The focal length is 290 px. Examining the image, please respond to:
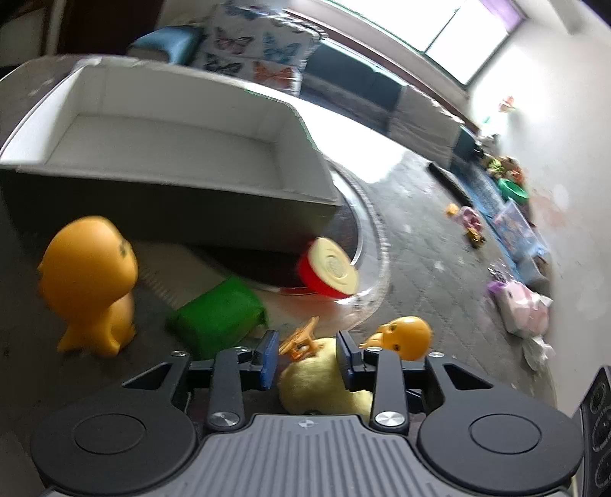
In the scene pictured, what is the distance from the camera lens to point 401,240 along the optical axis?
37.4 cm

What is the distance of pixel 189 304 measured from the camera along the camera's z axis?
0.165m

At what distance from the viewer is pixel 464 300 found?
37.0 centimetres

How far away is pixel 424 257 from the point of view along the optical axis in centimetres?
37.9

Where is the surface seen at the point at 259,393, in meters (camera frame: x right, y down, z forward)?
(-0.033, 0.085, 0.180)

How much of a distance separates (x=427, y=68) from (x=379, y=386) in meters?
2.933

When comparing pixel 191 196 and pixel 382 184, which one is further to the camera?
pixel 382 184

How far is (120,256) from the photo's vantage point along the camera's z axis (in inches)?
4.11

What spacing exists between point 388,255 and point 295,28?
1.501m

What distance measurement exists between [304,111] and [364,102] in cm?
148.8

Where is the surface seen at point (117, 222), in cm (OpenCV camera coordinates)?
(-13.9, -3.4, 17.1)

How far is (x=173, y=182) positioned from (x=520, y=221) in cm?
210.4

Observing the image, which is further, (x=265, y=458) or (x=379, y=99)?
(x=379, y=99)

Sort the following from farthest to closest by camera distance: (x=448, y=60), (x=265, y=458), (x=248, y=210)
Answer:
(x=448, y=60), (x=248, y=210), (x=265, y=458)

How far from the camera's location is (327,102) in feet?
5.121

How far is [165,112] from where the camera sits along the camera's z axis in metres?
0.271

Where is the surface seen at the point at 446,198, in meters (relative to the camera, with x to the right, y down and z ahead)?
(0.317, -0.161, 0.580)

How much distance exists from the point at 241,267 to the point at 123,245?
0.420 feet

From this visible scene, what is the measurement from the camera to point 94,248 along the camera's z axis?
9.2 cm

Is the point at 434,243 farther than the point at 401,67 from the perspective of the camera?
No

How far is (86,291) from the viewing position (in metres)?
0.092

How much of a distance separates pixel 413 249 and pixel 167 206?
1.037 feet

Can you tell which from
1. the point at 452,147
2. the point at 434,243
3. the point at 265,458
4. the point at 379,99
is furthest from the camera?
the point at 452,147
